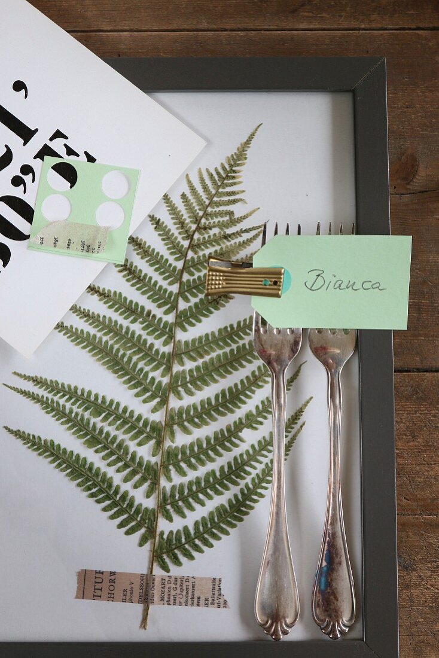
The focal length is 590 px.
Operator: Check whether the distance from the camera to the point at 11,427 exceeds 0.2m. Write 1 for yes and 0 for no.
Robot: 1
Operator: Report the depth value at the pressed fern leaf. Round it.
Robot: 0.31m
Operator: Checking: how far is the gold metal clip from my camera right now? Round it.
Robot: 0.30m
Operator: Range to the newspaper clipping strip? Round it.
Robot: 0.29m
Operator: What is the distance between the camera and the mint green place card at pixel 338,282? Round it.
Robot: 0.30m
Operator: Let me know the depth of the silver fork at pixel 276,543. Round it.
Robot: 0.29m
Operator: Tell me the distance from the viewpoint to the point at 145,254. Round it.
Robot: 0.31m
